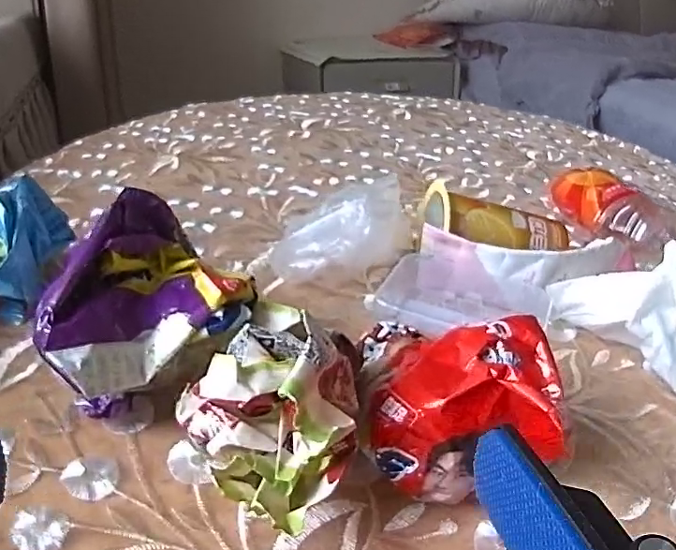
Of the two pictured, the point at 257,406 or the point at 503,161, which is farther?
the point at 503,161

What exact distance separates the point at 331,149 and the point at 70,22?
0.841 metres

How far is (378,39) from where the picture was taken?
1835 mm

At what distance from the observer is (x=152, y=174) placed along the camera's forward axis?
481 millimetres

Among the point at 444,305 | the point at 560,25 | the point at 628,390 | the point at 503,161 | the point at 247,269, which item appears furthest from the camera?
the point at 560,25

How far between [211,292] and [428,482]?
10.8 cm

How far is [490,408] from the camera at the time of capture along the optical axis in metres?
0.183

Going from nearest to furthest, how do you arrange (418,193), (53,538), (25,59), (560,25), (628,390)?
(53,538) → (628,390) → (418,193) → (25,59) → (560,25)

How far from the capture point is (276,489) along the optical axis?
6.92 inches

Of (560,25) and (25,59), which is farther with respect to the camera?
(560,25)

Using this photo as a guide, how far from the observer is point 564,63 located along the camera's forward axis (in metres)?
1.337

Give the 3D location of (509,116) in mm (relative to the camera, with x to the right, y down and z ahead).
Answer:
(224, -198, 696)

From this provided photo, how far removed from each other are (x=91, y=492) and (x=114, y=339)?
6.1 centimetres

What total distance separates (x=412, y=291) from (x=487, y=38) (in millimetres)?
1535

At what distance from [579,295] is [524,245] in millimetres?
51

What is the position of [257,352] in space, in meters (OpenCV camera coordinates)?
(-0.027, 0.026, 0.191)

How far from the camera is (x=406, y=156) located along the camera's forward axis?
1.757 ft

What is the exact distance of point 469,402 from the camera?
18.3 centimetres

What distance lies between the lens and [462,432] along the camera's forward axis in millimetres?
184

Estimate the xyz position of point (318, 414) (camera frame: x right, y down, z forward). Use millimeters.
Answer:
(-5, 43, 175)

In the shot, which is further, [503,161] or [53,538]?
[503,161]

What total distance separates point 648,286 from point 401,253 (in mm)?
135

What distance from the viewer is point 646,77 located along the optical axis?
4.400ft
